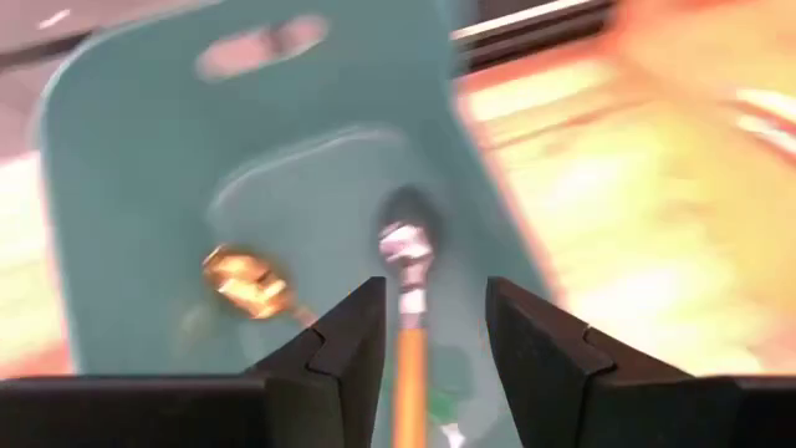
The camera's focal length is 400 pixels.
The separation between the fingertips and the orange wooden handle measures 0.14m.
